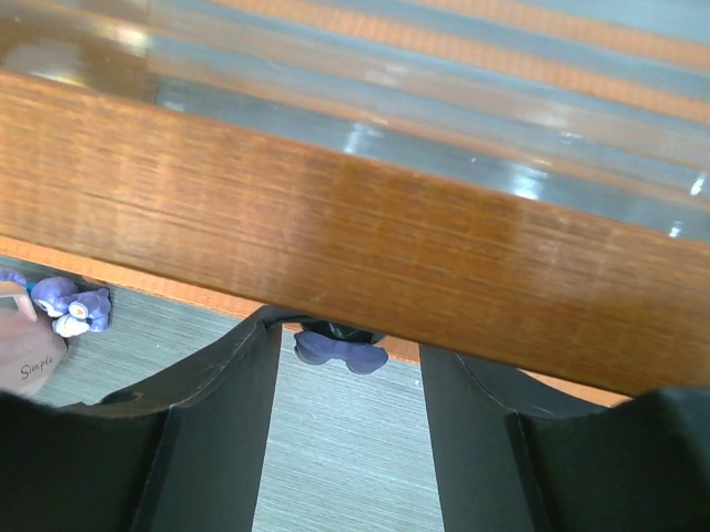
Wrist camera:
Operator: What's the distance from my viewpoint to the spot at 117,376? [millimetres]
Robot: That's 371 mm.
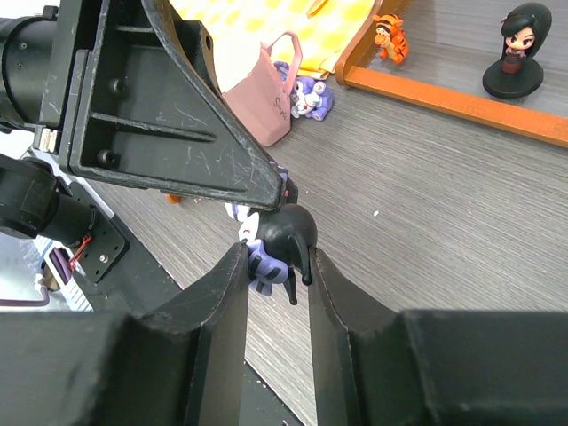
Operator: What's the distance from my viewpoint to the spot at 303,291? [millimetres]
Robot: That's 338 mm.
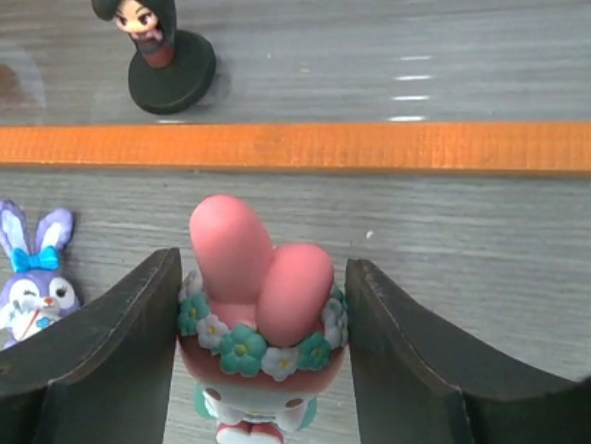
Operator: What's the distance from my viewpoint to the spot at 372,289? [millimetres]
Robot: That's 118 mm.
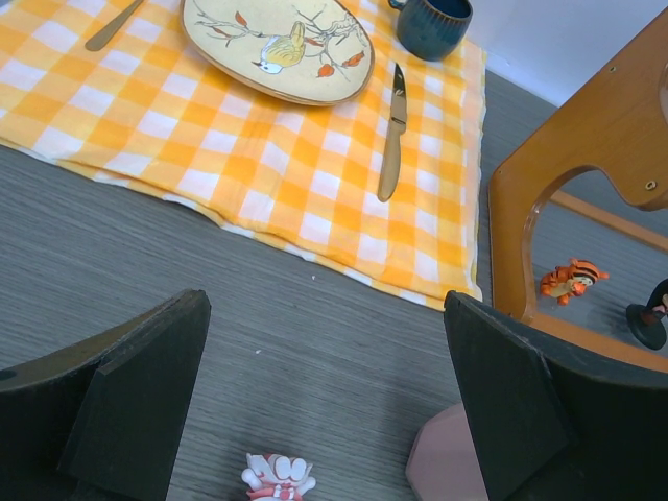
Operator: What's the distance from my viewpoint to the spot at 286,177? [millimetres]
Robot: That's 341 mm.
